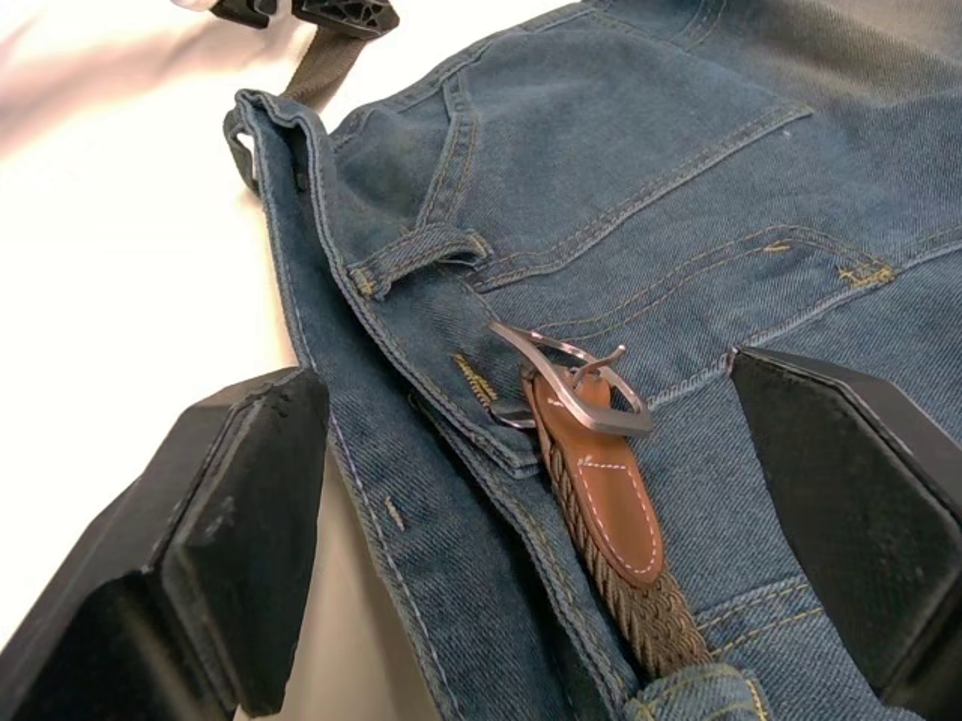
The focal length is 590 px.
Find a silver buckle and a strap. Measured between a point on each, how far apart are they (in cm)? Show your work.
Silver buckle: at (612, 421), depth ≈ 14.4 cm
Strap: at (592, 469), depth ≈ 13.8 cm
Difference across the image ≈ 1.2 cm
Depth difference = 14.4 - 13.8 = 0.6 cm
Straight-line distance = √(difference across the image² + depth difference²) = √(1.2² + 0.6²) = 1.3 cm
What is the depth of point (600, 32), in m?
0.32
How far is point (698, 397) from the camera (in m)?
0.17
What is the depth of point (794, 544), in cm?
8.3
